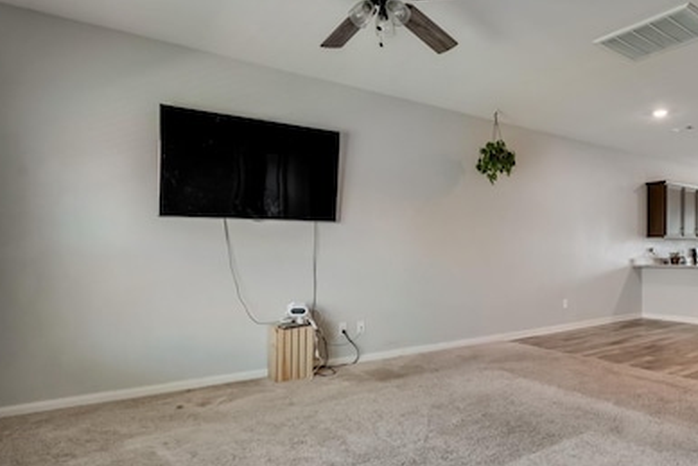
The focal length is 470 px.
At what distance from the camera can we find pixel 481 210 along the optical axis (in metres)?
5.46

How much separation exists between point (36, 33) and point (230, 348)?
2.62 m

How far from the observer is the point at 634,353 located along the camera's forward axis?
4549 millimetres

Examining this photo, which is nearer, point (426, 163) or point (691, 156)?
point (426, 163)

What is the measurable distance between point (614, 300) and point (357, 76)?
17.1ft

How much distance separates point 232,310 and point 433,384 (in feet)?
5.88

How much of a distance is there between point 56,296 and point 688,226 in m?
8.70

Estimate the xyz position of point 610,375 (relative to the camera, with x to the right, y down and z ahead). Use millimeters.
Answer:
(2331, 1266, 3786)

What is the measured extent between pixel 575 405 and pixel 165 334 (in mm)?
3137

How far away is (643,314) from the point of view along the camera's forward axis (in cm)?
695

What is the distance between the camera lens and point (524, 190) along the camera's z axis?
19.1 ft

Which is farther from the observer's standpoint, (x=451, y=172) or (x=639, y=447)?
(x=451, y=172)

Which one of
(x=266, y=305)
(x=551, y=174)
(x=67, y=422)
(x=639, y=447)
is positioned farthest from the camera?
(x=551, y=174)

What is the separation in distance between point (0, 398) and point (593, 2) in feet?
15.2

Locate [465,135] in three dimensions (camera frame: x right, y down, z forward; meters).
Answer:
(1.40, -1.14, 5.39)

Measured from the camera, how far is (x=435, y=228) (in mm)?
5129

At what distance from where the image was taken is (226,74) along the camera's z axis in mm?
4221

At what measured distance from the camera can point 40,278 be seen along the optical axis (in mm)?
3641

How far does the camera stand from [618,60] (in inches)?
142

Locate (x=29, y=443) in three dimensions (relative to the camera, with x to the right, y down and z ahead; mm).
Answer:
(-1769, 1214, 3029)

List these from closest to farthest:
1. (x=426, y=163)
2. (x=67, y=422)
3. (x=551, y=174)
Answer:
(x=67, y=422)
(x=426, y=163)
(x=551, y=174)

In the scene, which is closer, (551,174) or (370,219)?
(370,219)

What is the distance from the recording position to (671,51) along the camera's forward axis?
132 inches
